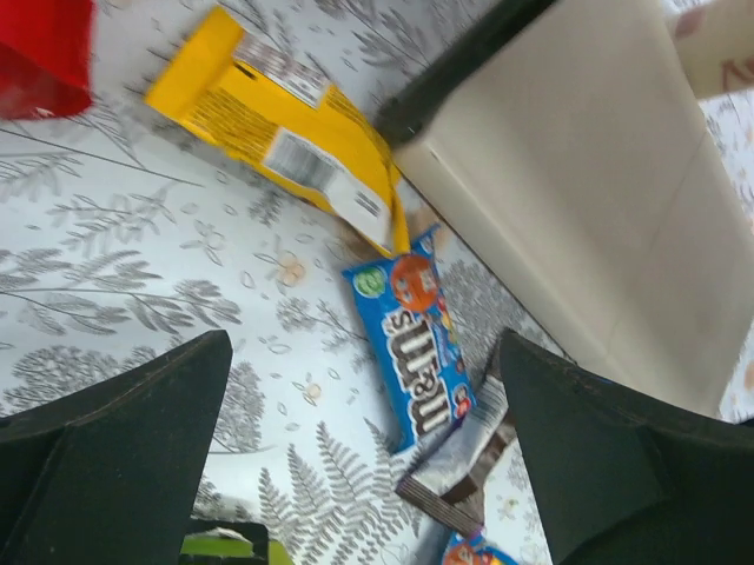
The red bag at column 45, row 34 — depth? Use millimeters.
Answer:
Around 129 mm.
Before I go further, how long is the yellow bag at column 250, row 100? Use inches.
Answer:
Around 4.7 in.
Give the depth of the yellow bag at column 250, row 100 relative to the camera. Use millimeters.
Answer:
Around 195 mm.
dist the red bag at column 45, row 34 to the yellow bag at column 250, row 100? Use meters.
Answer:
Around 0.078 m.
